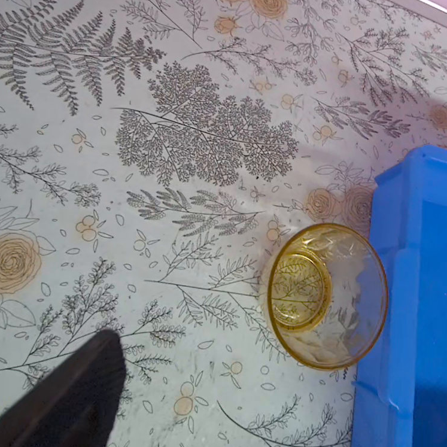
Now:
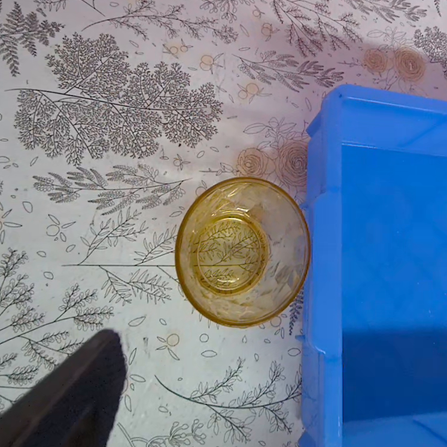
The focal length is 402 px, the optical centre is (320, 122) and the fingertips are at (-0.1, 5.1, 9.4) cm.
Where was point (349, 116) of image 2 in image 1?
[429, 175]
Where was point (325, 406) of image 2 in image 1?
out of view
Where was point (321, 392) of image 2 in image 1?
[391, 446]
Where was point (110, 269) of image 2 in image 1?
[186, 290]
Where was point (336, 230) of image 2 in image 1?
[414, 284]
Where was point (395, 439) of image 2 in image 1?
out of view
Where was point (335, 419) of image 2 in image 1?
out of view
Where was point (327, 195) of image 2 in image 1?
[407, 250]
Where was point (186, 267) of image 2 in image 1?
[270, 302]
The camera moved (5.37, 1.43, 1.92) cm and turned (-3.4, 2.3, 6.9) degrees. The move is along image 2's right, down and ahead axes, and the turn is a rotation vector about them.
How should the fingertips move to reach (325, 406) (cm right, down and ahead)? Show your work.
In image 1: out of view, so can't triangulate
Depth ≈ 23.2 cm
Right of the camera ≈ 0.3 cm
Down from the camera ≈ 15.3 cm
Offset = (right, down, depth) - fingertips = (0.3, 15.3, 23.2) - (-0.1, 5.1, 9.4) = (0.4, 10.2, 13.8) cm
Between the fingers? no
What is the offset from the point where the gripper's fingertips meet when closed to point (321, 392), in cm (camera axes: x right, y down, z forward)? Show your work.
In image 1: (391, 446)
Lens distortion: small
Corrected for the turn = (391, 446) rotated by (3.4, -2.3, -6.9) degrees = (407, 397)
Shift in x = 407 - 321 = 86 px
Pixels from centre = 407 - 320 = 87 px
Depth = (focal length * move right - pixels from centre * move ahead) / shift = (402 * 5.37 - 87 * 1.92) / 86 = (2158.74 - 167.04) / 86 = 1991.7 / 86 = 23.2 cm
Right of the camera ≈ 0.1 cm
Down from the camera ≈ 14.6 cm
Offset = (right, down, depth) - fingertips = (0.1, 14.6, 23.2) - (-0.1, 5.1, 9.4) = (0.2, 9.5, 13.8) cm
Between the fingers? no
